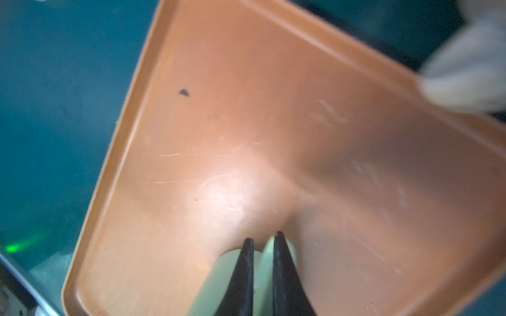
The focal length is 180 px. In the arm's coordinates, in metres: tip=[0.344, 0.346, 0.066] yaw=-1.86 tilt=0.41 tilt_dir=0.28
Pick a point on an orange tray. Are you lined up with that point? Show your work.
Orange tray: at (303, 143)
Spot straight below the gripper: (268, 207)
Offset right in the picture ≈ 0.025 m
Offset up in the picture ≈ 0.049 m
Picture right, in the arm's axes = (cos(yaw), sin(yaw)) = (cos(-1.86), sin(-1.86)) = (-0.285, -0.958)
Picture up, in the arm's axes = (-sin(yaw), cos(yaw)) = (0.958, -0.285)
Move = offset right · picture right + offset up · picture up = 0.025 · (-0.285, -0.958) + 0.049 · (0.958, -0.285) = (0.040, -0.038) m
Target = tip + move = (0.344, 0.346) + (0.040, -0.038) = (0.384, 0.308) m
Distance to move = √(0.040² + (-0.038)²) = 0.055 m
Lined up (within 0.02 m)? 0.055 ≥ 0.02, so no
